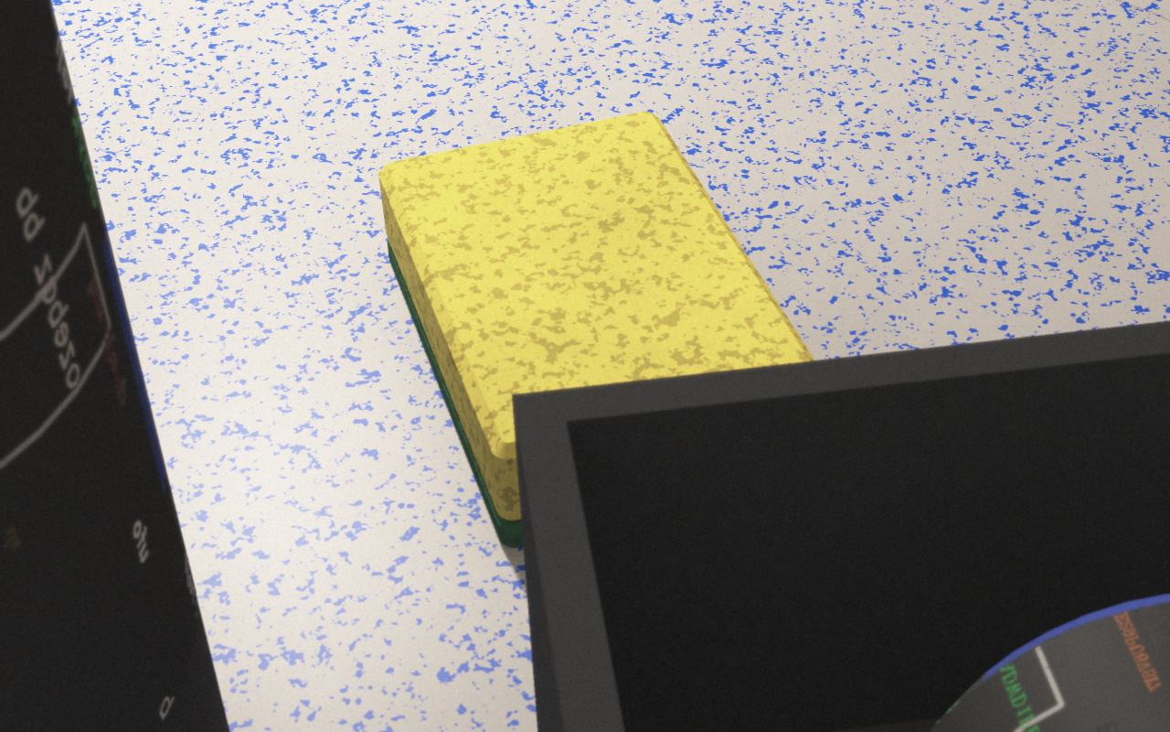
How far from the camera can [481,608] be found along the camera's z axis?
0.32 m

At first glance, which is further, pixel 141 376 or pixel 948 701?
pixel 948 701

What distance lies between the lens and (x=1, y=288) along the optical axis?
197 millimetres

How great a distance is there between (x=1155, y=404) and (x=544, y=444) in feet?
0.28

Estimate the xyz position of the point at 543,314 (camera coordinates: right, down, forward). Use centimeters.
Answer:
(-0.8, -1.0, 34.1)

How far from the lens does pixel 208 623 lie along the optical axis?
319 millimetres

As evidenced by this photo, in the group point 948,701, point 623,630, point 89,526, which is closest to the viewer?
point 89,526

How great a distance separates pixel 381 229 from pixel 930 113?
0.13m

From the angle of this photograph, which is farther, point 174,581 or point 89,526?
point 174,581

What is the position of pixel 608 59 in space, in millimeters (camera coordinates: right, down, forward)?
(6, -75, 456)

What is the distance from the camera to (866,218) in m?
0.40

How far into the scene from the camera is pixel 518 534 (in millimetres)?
327

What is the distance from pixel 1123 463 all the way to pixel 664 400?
0.225ft

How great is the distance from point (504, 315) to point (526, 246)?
2.1cm

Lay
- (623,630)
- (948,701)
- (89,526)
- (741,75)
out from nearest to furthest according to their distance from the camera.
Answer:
(89,526) → (623,630) → (948,701) → (741,75)

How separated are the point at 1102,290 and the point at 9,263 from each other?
249 millimetres

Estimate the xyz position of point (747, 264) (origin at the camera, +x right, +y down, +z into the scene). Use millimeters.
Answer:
(31, -19, 351)

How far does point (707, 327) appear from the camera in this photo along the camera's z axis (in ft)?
1.10

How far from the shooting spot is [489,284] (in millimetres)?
349

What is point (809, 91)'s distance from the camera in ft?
1.45

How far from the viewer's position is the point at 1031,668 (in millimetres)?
221

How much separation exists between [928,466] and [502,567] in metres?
0.10
